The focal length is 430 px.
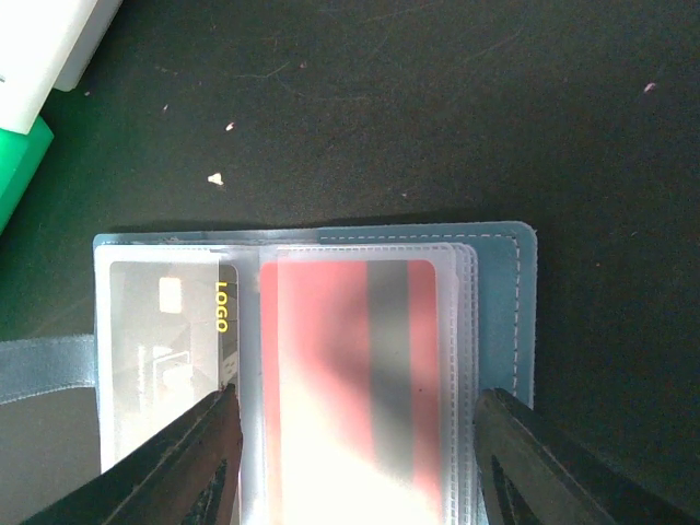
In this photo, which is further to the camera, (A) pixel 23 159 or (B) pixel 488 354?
(A) pixel 23 159

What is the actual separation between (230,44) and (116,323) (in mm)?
102

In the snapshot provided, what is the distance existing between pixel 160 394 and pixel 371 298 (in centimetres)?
8.2

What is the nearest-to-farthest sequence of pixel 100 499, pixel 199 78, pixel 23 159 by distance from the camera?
pixel 100 499
pixel 199 78
pixel 23 159

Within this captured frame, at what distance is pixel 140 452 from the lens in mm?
64

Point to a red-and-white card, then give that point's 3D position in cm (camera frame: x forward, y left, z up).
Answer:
(350, 361), at (11.0, -0.1, -2.5)

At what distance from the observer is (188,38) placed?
0.149 metres

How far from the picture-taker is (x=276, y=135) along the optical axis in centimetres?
13.4

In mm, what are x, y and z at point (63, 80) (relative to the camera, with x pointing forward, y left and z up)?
(169, 113, 73)

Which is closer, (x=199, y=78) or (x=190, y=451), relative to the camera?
(x=190, y=451)

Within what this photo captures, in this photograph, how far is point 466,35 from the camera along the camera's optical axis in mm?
108

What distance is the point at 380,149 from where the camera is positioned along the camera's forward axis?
0.391 ft

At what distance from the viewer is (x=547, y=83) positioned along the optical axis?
100mm

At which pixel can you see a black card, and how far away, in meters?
[165, 328], 0.137 meters

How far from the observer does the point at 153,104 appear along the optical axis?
0.518 ft

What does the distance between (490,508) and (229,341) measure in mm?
81

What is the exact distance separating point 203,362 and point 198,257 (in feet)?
0.106

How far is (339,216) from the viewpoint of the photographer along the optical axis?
0.125 m

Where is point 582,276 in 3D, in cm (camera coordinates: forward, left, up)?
(9.8, -5.5, -0.3)
